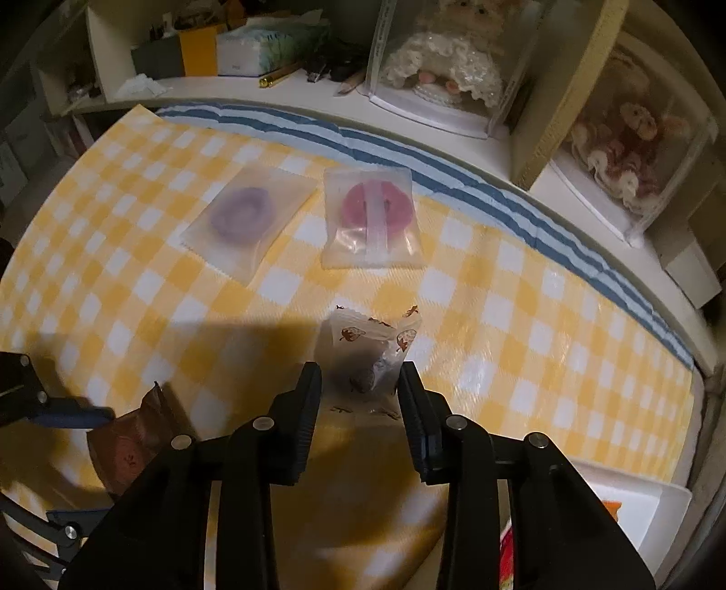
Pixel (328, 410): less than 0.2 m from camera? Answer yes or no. yes
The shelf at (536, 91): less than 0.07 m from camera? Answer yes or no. no
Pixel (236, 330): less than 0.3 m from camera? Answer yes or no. yes
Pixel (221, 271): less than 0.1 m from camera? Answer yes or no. no
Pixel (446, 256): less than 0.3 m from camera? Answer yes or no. yes
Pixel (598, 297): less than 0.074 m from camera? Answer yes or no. no
